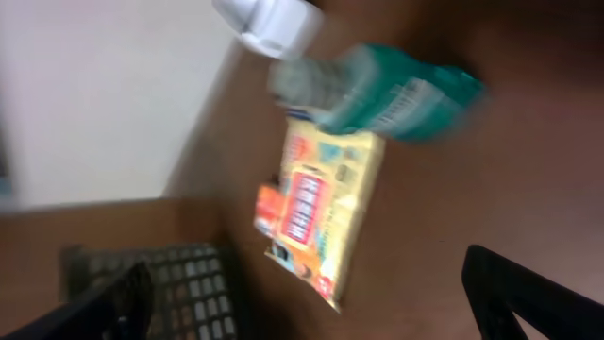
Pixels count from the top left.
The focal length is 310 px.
Query: i need the depth for the point at x=398, y=123
(in centimetres) A rough figure will do. Write numbers in words.
Result: Twenty-three centimetres
Query: Is the point at x=579, y=187 or the point at x=286, y=280 the nearer one?
Result: The point at x=579, y=187
Query: Distance of the point at x=286, y=280 relative to the point at x=242, y=201 in centimetres? A rough figure will do. Write numbers in words.
Result: Seventeen centimetres
Query: How far back from the lens is the point at x=352, y=189 in centimetres? A rough figure will do. Write numbers in words.
Result: Thirty-five centimetres
Query: Which is closer to where the photo was taken from, the point at x=82, y=196 or the point at x=421, y=169?
Result: The point at x=421, y=169
Query: How far away from the viewer does the point at x=242, y=201 sit in centimetres? A rough figure will do. Write numbers in words.
Result: Fifty-seven centimetres
